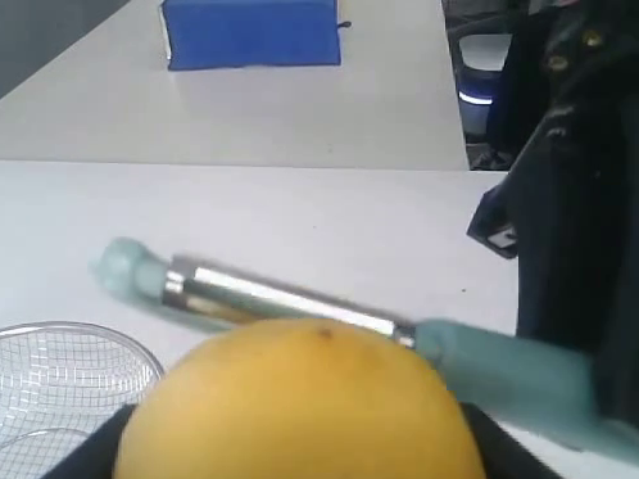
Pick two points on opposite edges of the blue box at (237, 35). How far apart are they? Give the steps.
Real size ≈ 28.6 cm
Endpoints: (167, 35), (338, 35)
Apparent size = 338 - 167 = 171 px
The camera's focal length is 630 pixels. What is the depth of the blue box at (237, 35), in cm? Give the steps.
Depth = focal length * real size / apparent size = 630 * 28.6 / 171 = 105.4 cm
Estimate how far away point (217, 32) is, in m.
1.058
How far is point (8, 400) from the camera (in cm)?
42.9
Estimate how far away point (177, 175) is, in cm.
76.1
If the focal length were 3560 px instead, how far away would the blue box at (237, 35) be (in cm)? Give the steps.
Depth = focal length * real size / apparent size = 3560 * 28.6 / 171 = 595.4 cm
